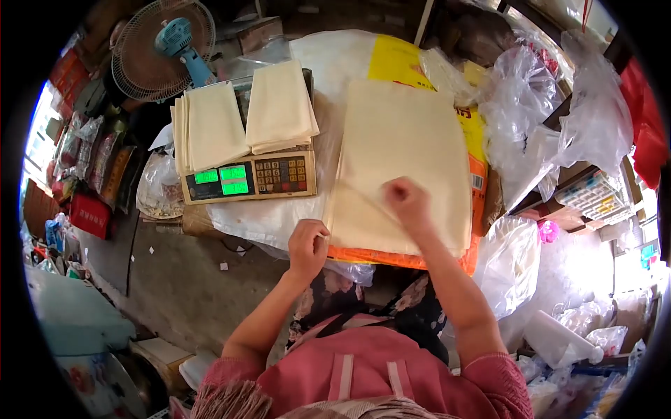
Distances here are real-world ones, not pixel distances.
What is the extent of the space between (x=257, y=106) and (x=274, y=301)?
14.91 inches

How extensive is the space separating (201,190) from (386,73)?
0.65 meters

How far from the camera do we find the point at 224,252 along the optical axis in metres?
0.93

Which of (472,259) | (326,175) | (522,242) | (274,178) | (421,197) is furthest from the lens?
(522,242)

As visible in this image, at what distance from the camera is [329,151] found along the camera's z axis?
1.654 feet

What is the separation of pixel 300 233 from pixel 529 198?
3.701 ft

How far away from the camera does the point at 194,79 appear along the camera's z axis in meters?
0.48

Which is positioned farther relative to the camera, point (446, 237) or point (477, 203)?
point (477, 203)

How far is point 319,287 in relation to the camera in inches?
20.33

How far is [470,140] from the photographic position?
52.9cm

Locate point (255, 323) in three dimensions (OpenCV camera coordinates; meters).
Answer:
(-0.158, 0.189, 0.309)

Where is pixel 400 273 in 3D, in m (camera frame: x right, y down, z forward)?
(0.214, 0.248, 0.838)

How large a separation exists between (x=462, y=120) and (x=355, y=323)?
660 millimetres

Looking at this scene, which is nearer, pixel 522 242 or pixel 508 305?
pixel 508 305

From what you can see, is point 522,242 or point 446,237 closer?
point 446,237

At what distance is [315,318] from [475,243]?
1.593 feet

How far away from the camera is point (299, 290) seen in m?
0.36

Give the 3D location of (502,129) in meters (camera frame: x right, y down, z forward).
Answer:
(0.425, -0.230, 0.448)

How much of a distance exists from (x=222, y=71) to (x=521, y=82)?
3.484 feet

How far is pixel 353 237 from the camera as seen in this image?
445mm

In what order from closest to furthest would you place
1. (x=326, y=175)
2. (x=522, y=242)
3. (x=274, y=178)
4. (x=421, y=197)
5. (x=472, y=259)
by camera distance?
1. (x=421, y=197)
2. (x=274, y=178)
3. (x=326, y=175)
4. (x=472, y=259)
5. (x=522, y=242)

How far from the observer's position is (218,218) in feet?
1.46

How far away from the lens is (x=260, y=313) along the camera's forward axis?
0.32 meters
